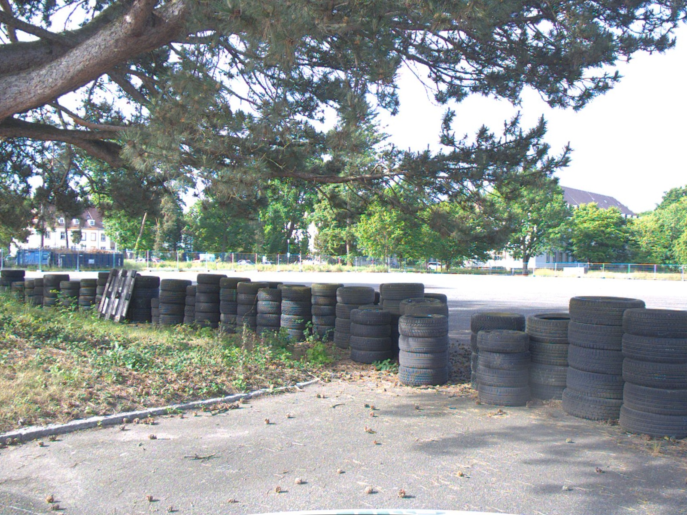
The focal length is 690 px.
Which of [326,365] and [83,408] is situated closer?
[83,408]

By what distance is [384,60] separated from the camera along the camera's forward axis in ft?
14.5

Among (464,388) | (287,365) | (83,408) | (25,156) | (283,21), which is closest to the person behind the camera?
(283,21)

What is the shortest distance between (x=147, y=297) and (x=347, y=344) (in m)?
6.31

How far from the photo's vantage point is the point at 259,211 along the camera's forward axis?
14677mm

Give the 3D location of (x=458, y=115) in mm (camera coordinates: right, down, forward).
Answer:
(1817, -2140, 10916)

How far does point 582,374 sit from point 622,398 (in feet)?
1.45

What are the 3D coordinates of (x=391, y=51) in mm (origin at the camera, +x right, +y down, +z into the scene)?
(301, -1236, 4362)

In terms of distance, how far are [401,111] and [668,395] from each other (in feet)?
25.4

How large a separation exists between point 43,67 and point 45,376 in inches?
154

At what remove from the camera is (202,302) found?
1411 centimetres

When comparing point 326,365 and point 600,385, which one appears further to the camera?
point 326,365

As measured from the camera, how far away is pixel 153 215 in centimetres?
1582

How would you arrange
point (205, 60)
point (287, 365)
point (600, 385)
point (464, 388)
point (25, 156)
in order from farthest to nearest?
point (25, 156) → point (287, 365) → point (464, 388) → point (600, 385) → point (205, 60)

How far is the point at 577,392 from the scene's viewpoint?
23.1 ft

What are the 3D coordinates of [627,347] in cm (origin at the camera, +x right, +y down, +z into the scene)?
(281, 85, 681)

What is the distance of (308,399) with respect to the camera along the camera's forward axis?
777 cm

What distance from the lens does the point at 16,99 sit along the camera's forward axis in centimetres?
884

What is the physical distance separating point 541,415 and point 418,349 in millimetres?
1894

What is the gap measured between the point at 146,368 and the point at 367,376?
9.51ft

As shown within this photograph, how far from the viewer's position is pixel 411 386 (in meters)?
8.45

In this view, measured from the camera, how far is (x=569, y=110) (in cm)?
972

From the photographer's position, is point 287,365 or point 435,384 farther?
point 287,365
